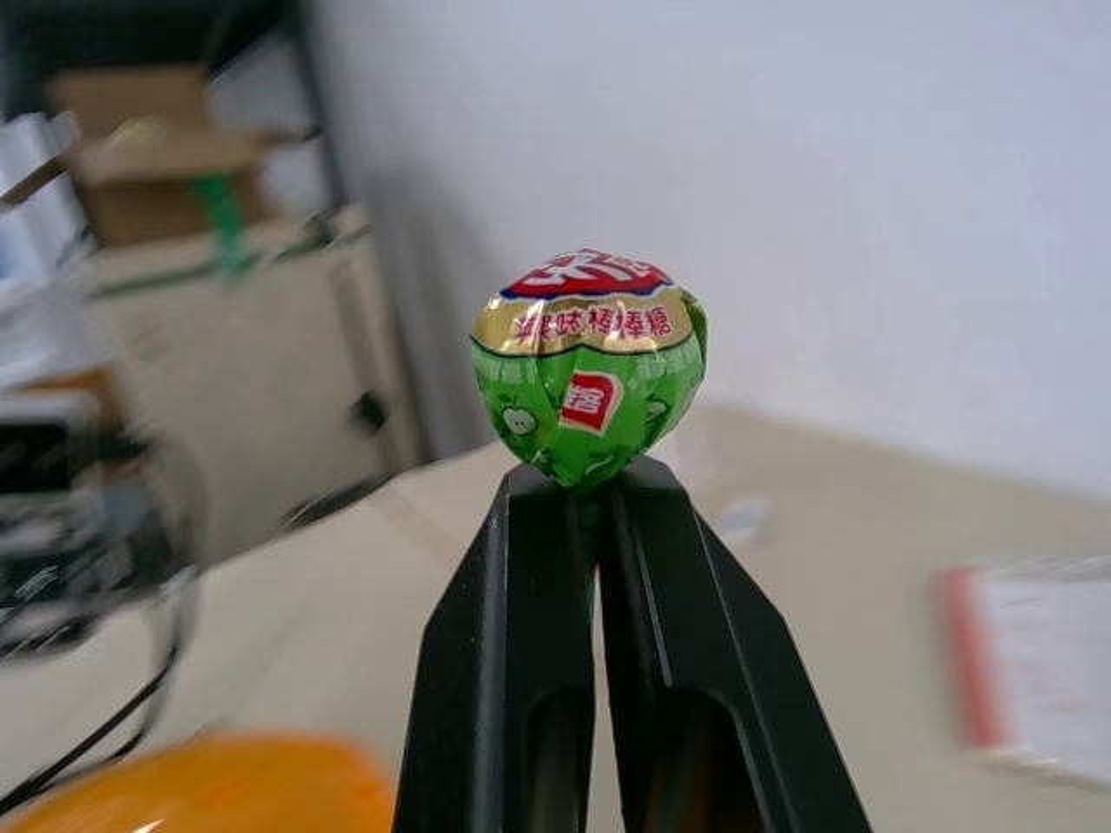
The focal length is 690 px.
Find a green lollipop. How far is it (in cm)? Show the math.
Location: (589, 368)
Endpoints: (494, 431), (679, 288)
Apparent size = √((679 − 494)² + (431 − 288)²) = 234 px
Real size ≈ 2.7 cm
Depth = focal length × real size / apparent size = 690 × 2.7 / 234 = 8.0 cm
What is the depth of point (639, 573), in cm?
6.7
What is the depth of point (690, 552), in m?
0.069
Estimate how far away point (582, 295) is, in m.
0.077
